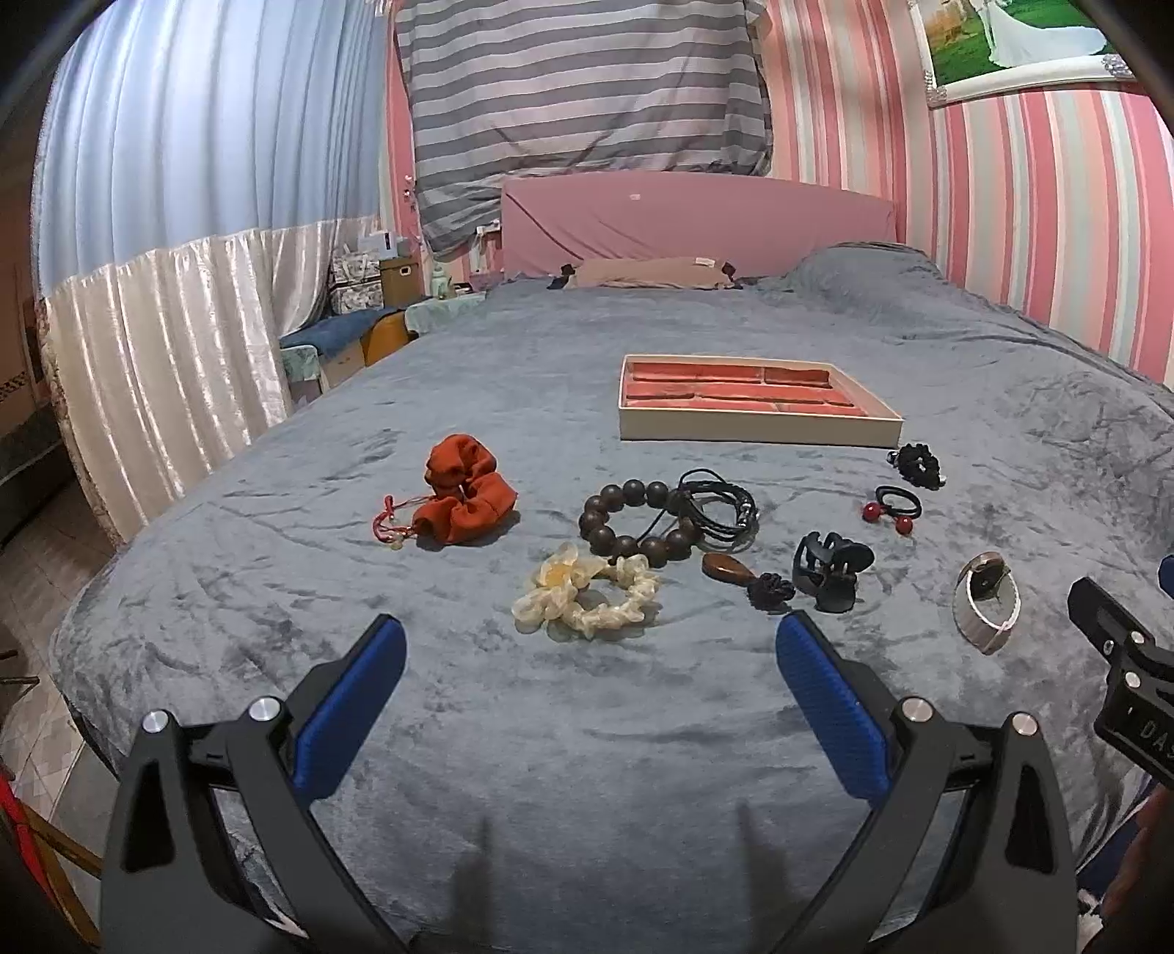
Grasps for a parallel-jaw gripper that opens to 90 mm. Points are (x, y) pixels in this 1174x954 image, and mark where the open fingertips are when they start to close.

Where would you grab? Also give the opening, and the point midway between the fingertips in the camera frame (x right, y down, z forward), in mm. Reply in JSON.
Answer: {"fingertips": [[528, 579], [660, 616]], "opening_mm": 90, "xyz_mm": [1, 71, 272]}

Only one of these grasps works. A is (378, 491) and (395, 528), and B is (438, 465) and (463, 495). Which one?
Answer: B

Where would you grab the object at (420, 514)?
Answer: [[424, 548], [522, 502]]

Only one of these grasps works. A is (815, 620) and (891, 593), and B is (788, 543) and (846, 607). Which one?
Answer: B

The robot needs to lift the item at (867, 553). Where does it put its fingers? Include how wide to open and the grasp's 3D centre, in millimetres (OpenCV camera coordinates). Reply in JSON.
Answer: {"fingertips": [[798, 535], [864, 608]], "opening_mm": 81, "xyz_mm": [163, 59, 271]}

